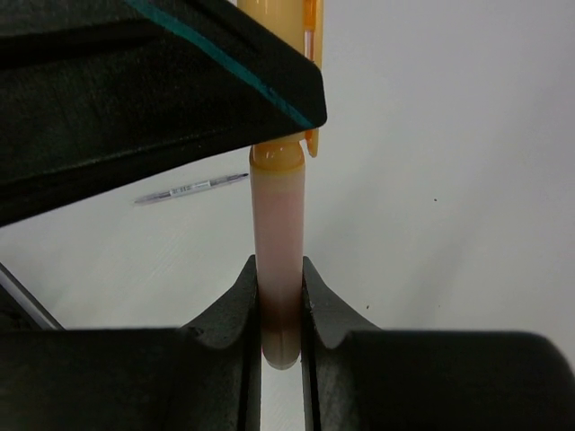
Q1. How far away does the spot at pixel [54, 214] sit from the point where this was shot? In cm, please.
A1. 42.4 cm

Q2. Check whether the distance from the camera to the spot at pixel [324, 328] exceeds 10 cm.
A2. no

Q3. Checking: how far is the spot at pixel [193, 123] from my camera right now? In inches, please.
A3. 2.5 in

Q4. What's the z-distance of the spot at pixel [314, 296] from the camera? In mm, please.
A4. 100 mm

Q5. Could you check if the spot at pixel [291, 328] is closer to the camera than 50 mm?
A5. no

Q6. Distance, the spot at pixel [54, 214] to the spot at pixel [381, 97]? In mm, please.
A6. 424 mm

